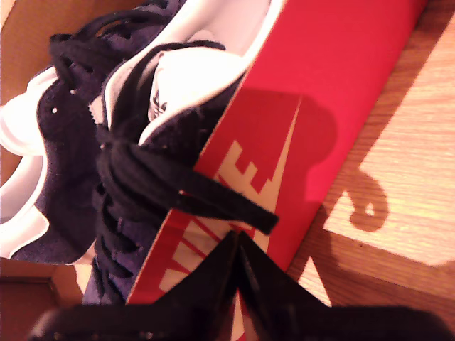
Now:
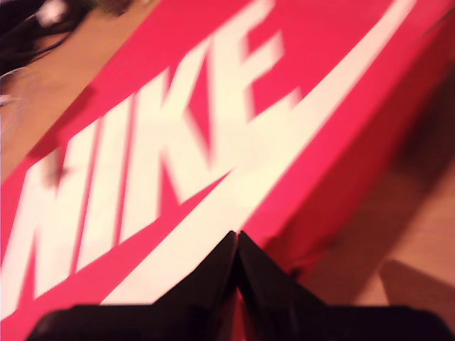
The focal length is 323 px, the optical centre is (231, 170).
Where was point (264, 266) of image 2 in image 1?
on the gripper
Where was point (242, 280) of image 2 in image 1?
on the gripper
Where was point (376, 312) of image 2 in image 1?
on the gripper
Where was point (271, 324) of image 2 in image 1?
on the gripper
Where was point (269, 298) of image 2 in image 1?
on the gripper
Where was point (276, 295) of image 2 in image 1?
on the gripper
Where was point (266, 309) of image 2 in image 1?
on the gripper
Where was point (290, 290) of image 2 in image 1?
on the gripper
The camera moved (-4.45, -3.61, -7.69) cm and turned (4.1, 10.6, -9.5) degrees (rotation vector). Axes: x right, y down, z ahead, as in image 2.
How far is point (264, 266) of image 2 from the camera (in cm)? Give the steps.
Match in image 1: it moves with the camera, so can't triangulate
Estimated depth ≈ 9.8 cm
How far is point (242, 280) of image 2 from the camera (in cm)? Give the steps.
Match in image 1: it moves with the camera, so can't triangulate
Estimated depth ≈ 10.7 cm
